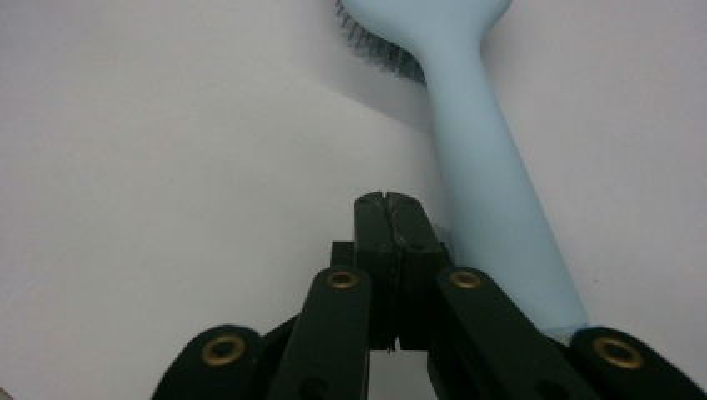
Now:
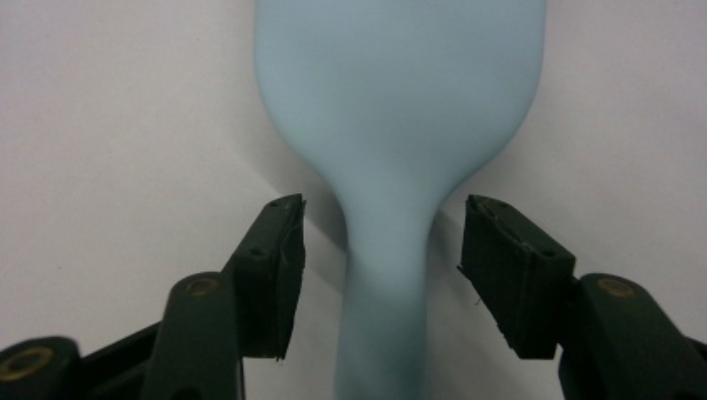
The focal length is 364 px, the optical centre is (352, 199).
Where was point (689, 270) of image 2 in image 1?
[666, 96]
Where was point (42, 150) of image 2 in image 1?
[154, 105]
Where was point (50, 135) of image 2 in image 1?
[161, 94]
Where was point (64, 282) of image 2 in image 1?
[174, 192]
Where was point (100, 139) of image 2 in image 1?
[202, 90]
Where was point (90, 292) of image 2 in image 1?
[199, 195]
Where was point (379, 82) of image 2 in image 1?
out of view
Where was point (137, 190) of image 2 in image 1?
[235, 117]
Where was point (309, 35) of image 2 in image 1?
out of view
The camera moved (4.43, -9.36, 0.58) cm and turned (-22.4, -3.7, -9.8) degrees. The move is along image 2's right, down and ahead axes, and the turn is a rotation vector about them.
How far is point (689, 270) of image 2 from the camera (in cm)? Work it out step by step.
In image 1: (666, 96)
Lens distortion: small
With the camera's turn undone = (666, 96) rotated by (22.4, 3.7, 9.8) degrees = (808, -21)
Shift in y = -21 − 270 = -291 px
Pixels from centre = -21 − 199 = -220 px
Depth = (focal length × move down − pixels from centre × move ahead) ÷ shift = (364 × (-9.36) − (-220) × 0.58) ÷ (-291) = (-3407.04 − (-127.6)) ÷ (-291) = -3279.44 ÷ (-291) = 11.3 cm
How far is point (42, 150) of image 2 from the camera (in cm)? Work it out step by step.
In image 1: (154, 105)
Lens distortion: small
With the camera's turn undone = (154, 105) rotated by (22.4, 3.7, 9.8) degrees = (179, -107)
Shift in y = -107 − 150 = -257 px
Pixels from centre = -107 − 199 = -306 px
Depth = (focal length × move down − pixels from centre × move ahead) ÷ shift = (364 × (-9.36) − (-306) × 0.58) ÷ (-257) = (-3407.04 − (-177.48)) ÷ (-257) = -3229.56 ÷ (-257) = 12.6 cm
